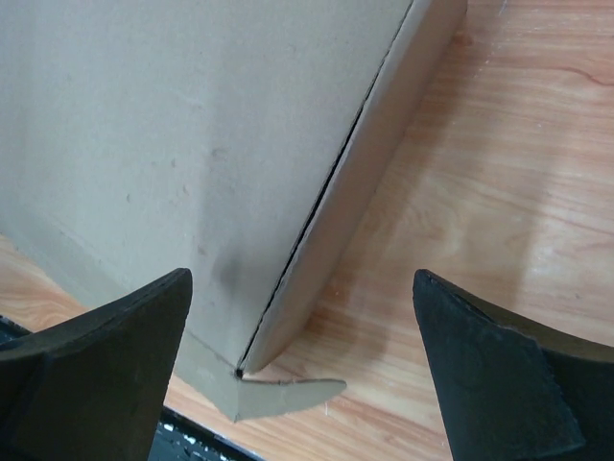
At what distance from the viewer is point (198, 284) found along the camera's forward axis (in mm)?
165

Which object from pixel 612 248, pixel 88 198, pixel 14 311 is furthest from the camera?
pixel 14 311

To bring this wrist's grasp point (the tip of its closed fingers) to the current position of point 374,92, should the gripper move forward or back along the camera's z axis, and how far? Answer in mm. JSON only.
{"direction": "back", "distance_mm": 22}

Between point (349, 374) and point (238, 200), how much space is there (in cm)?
12.2

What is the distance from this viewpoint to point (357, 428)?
21.3 cm

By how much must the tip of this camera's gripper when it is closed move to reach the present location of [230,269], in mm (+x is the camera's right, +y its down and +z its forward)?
(-25, -2, 8)

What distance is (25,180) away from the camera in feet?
0.68

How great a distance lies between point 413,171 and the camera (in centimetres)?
18.6

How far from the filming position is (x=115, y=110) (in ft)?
0.57

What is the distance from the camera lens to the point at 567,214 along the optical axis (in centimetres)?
16.1

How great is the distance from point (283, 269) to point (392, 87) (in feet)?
0.26

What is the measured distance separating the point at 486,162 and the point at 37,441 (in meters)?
0.18

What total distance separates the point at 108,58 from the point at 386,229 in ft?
0.52

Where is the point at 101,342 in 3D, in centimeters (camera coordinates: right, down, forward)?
(-4.7, 2.6, 8.5)

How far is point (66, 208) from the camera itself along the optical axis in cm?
19.6

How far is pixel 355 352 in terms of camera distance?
8.20 inches

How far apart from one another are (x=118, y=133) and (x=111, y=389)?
0.13 metres

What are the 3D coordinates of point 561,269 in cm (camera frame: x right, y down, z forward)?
(11.5, 1.8, 16.5)

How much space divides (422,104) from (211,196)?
11.0 cm

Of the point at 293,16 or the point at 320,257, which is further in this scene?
the point at 320,257

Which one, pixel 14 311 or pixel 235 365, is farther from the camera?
pixel 14 311

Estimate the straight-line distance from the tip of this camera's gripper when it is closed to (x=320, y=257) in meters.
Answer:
0.02

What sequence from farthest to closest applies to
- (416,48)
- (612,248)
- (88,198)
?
1. (88,198)
2. (612,248)
3. (416,48)

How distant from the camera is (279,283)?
0.15 m

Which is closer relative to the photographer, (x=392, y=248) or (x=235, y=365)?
(x=235, y=365)

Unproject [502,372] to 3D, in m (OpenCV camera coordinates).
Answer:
(0.044, 0.032, 0.083)

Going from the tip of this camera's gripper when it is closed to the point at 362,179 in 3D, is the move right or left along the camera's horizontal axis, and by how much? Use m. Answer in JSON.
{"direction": "right", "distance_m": 0.031}
